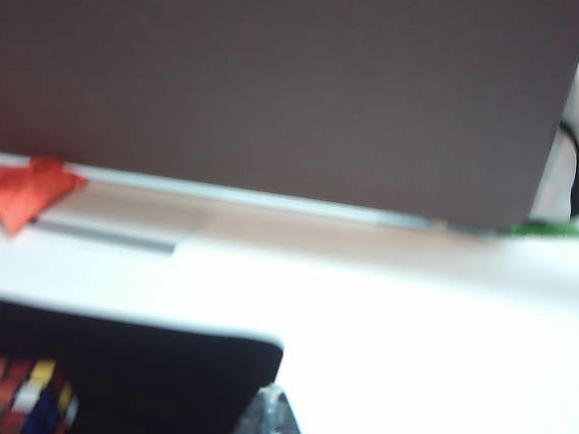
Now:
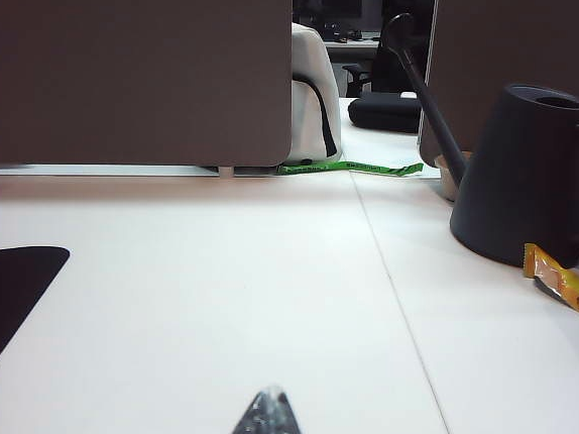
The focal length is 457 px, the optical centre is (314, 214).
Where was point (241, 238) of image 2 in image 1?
[471, 367]
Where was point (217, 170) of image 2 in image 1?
[427, 224]
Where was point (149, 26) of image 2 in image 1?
[387, 68]
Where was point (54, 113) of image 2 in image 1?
[267, 148]
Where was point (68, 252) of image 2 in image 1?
[281, 352]
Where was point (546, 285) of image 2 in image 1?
out of view
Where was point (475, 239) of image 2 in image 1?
out of view
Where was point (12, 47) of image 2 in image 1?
[234, 79]
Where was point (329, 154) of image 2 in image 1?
[572, 215]
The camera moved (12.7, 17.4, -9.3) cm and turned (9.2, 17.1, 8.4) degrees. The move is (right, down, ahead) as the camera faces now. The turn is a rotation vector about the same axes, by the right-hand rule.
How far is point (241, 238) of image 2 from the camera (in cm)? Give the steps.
In image 1: (471, 367)
Lens distortion: small
Without the rotation = (471, 367) rotated by (-9.2, -17.1, -8.4) degrees = (360, 426)
Parallax in y = 426 - 238 = 188 px
Pixels from centre = 426 - 214 = 212 px
Depth = (focal length * move down - pixels from centre * move ahead) / parallax = (457 * 17.4 - 212 * (-9.3)) / 188 = (7951.8 - (-1971.6)) / 188 = 9923.4 / 188 = 52.8 cm
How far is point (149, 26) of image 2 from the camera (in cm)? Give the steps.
In image 1: (387, 68)
Lens distortion: small
Without the rotation = (387, 68) rotated by (-9.2, -17.1, -8.4) degrees = (233, 147)
Parallax in y = 147 - 26 = 121 px
Pixels from centre = 147 - 214 = -67 px
Depth = (focal length * move down - pixels from centre * move ahead) / parallax = (457 * 17.4 - (-67) * (-9.3)) / 121 = (7951.8 - 623.1) / 121 = 7328.7 / 121 = 60.6 cm
